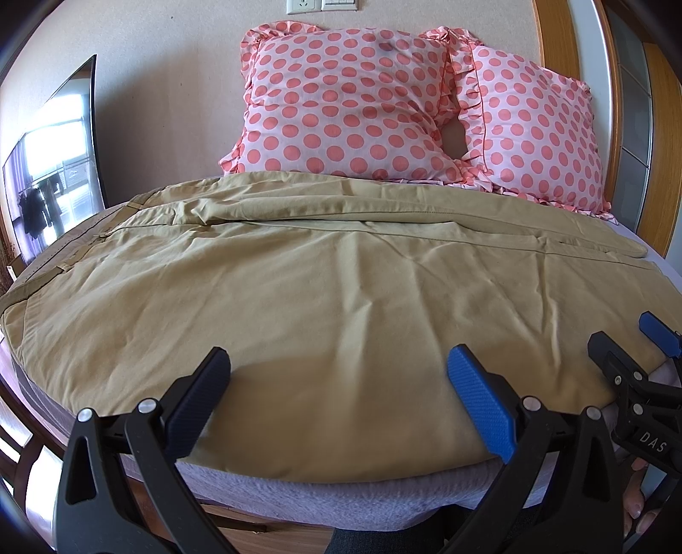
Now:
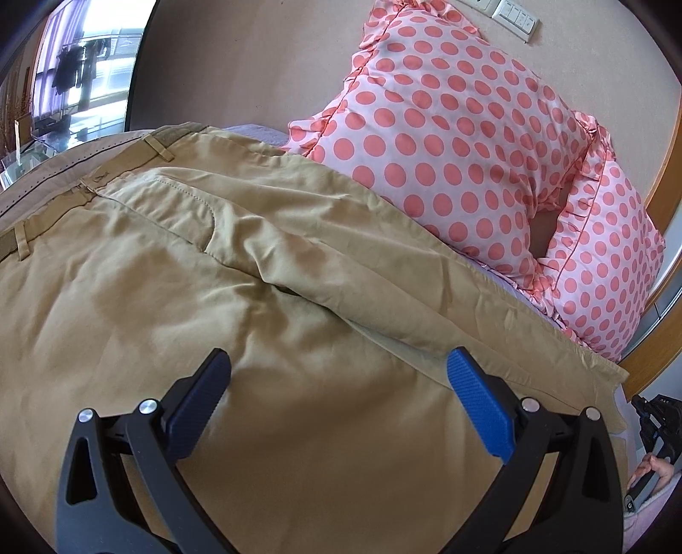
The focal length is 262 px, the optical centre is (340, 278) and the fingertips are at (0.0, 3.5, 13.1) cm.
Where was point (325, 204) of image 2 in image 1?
[246, 188]
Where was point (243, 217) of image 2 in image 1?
[188, 201]
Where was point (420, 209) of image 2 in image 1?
[321, 165]
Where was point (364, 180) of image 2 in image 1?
[274, 166]
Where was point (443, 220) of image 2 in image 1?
[341, 163]
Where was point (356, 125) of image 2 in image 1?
[255, 137]
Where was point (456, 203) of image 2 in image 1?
[345, 147]
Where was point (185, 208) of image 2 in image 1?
[159, 213]
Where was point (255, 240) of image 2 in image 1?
[197, 207]
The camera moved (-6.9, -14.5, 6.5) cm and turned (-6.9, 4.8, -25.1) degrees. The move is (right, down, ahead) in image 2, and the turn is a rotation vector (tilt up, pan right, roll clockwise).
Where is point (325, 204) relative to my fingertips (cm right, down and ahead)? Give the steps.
Same point in image 1: (246, 188)
Lens distortion: too large to triangulate
Estimated depth ≈ 24.2 cm
Right of the camera ≈ -1.4 cm
Down from the camera ≈ -7.0 cm
Offset = (right, down, depth) - fingertips = (-1.4, -7.0, 24.2) - (0.0, 3.5, 13.1) = (-1.4, -10.5, 11.1) cm
Between the fingers? no
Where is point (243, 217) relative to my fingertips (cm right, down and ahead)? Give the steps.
Same point in image 1: (188, 201)
Lens distortion: too large to triangulate
Estimated depth ≈ 16.1 cm
Right of the camera ≈ -6.4 cm
Down from the camera ≈ -4.1 cm
Offset = (right, down, depth) - fingertips = (-6.4, -4.1, 16.1) - (0.0, 3.5, 13.1) = (-6.4, -7.6, 3.0) cm
Between the fingers? no
